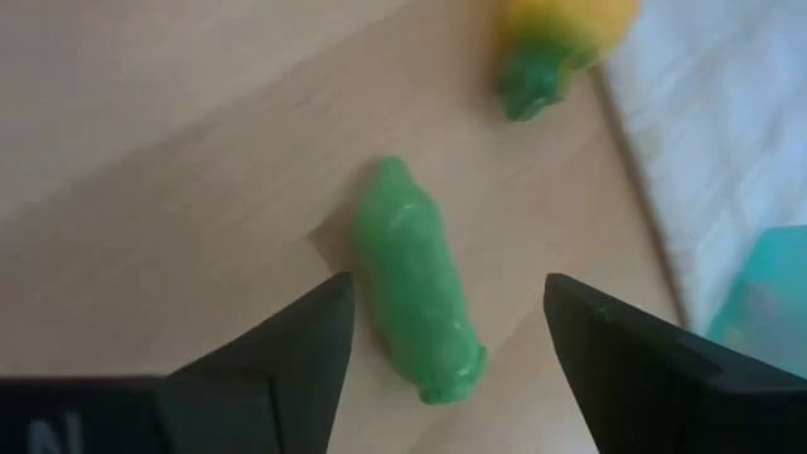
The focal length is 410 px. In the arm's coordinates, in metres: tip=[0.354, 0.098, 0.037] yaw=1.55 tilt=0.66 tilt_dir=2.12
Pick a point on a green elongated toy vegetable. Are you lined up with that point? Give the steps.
Green elongated toy vegetable: pixel (438, 348)
Going straight down, the gripper lands at: (397, 282)
Error right in the picture ≈ 0.013 m
Error up in the picture ≈ -0.023 m
Picture right, in the arm's axes = (cos(yaw), sin(yaw)) = (cos(1.55), sin(1.55)) = (0.021, 1.000)
Picture up, in the arm's axes = (-sin(yaw), cos(yaw)) = (-1.000, 0.021)
Move = error right · picture right + error up · picture up = 0.013 · (0.021, 1.000) + (-0.023) · (-1.000, 0.021) = (0.023, 0.013) m
Goal = tip + move = (0.354, 0.098) + (0.023, 0.013) = (0.377, 0.111) m
Length of the move = √(0.023² + 0.013²) = 0.026 m
Lined up (within 0.02 m)? 0.026 ≥ 0.02, so no
